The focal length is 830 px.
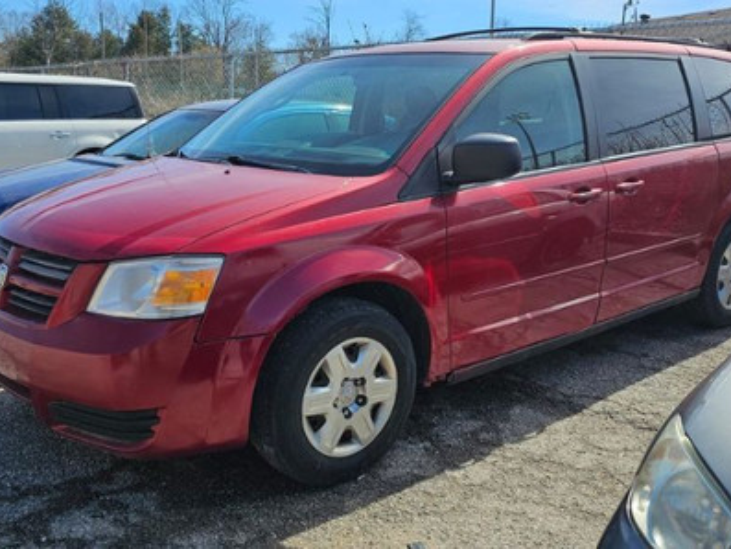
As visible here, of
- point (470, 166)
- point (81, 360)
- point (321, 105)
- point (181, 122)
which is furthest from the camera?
point (181, 122)

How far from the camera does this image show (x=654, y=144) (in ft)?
14.5

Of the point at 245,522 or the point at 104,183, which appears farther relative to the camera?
the point at 104,183

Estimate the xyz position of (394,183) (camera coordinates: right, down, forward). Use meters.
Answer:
(0.12, -0.36, 3.28)

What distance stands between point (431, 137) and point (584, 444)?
59.3 inches

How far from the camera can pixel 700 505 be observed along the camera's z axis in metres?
1.68

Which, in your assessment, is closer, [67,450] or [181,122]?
[67,450]

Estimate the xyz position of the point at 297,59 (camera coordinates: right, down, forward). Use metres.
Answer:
(-0.98, -3.09, 11.94)

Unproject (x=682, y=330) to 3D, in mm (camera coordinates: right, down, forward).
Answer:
(2052, 364, 5271)

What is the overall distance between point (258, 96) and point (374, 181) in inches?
57.2

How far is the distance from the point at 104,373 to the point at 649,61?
3.39 metres

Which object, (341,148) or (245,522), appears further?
(341,148)

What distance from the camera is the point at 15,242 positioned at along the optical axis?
10.5ft

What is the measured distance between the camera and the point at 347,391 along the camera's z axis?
3.13m

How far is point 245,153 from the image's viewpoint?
3.83 m

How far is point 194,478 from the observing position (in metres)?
3.28

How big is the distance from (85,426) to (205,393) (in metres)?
0.45

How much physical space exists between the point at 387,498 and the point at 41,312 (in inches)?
56.5

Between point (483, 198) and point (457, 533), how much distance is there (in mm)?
1386

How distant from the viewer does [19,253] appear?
125 inches

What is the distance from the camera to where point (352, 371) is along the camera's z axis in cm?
313

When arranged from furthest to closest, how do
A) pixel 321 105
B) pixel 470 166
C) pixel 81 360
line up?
pixel 321 105
pixel 470 166
pixel 81 360

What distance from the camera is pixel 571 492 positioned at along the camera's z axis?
3198 mm
